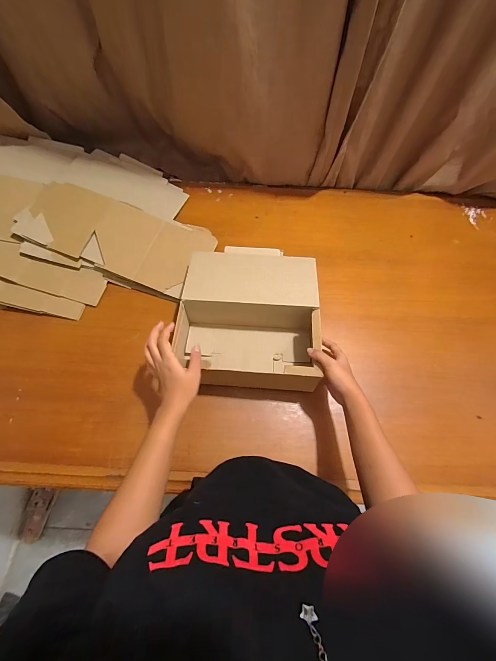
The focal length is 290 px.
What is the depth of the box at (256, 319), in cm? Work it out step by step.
Opposite edges: (176, 319), (321, 319)
Physical size: about 30.5 cm
Size in the image = 321 - 176 = 145 px
Depth = focal length * physical size / size in the image = 290 * 30.5 / 145 = 61.0 cm
